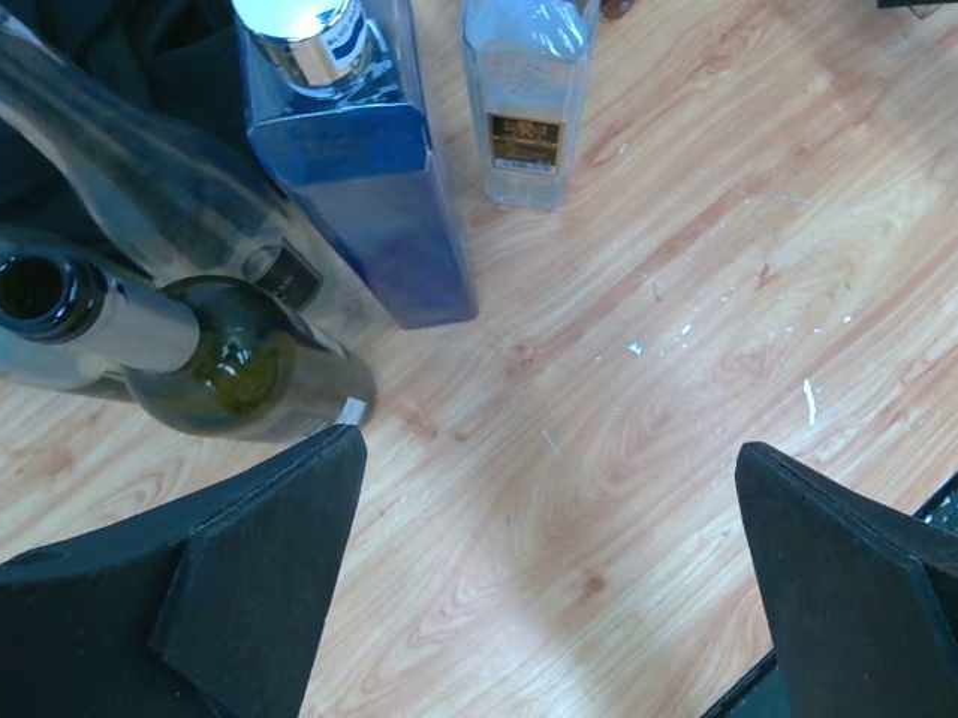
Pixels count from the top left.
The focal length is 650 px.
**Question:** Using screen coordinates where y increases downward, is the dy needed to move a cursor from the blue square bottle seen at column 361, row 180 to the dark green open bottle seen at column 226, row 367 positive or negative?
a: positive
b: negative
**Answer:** a

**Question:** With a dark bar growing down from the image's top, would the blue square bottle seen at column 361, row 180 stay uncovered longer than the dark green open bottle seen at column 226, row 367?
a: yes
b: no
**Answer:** b

